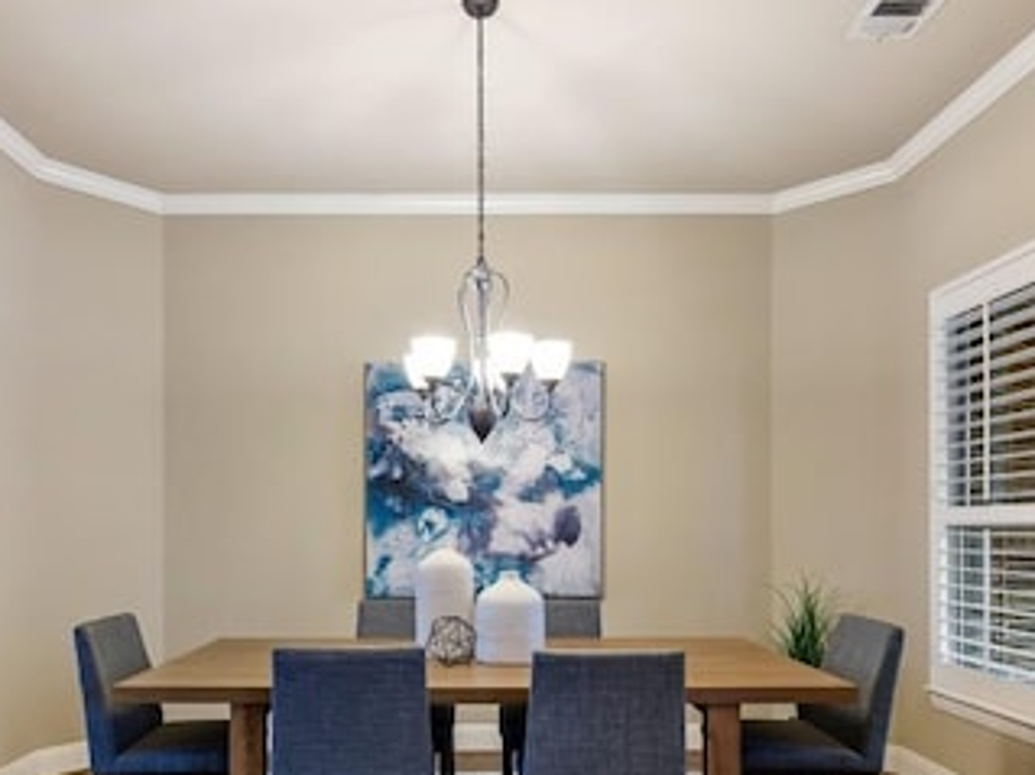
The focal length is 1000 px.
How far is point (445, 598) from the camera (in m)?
3.26
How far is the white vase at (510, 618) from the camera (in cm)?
312.9
